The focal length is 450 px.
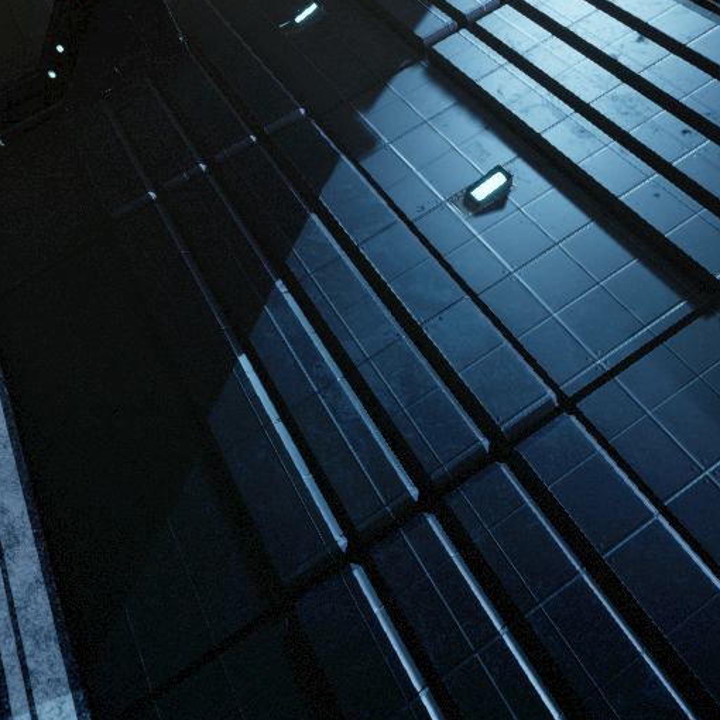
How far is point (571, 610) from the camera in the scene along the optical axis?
4.42 m

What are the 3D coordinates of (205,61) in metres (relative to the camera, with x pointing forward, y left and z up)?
(8.13, 2.93, 5.66)

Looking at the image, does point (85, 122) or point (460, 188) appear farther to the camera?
point (85, 122)

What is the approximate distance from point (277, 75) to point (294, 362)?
5.95m

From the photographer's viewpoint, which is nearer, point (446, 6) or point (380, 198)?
point (380, 198)

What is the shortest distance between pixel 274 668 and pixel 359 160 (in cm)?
668

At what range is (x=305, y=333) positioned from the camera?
5.79 m

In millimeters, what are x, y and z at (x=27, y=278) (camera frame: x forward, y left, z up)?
(7059, 5256, 1306)

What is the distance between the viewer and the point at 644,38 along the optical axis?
6.73 m

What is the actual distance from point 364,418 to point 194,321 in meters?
2.71

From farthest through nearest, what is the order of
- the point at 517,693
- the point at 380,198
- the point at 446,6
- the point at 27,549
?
the point at 446,6, the point at 380,198, the point at 27,549, the point at 517,693

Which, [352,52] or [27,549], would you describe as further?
[352,52]

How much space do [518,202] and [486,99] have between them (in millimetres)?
1969

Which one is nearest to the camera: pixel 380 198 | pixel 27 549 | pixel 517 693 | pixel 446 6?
pixel 517 693

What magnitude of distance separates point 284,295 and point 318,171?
2.16 metres

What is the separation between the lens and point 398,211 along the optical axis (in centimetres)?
662

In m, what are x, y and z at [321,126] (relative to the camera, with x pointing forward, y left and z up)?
(7.61, 0.68, 4.11)

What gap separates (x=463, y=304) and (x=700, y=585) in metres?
3.57

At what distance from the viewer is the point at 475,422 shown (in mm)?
5334

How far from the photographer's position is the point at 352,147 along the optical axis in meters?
7.06

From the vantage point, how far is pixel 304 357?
18.6 feet

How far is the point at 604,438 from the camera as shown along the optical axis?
5083 millimetres

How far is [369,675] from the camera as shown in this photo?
14.7 feet
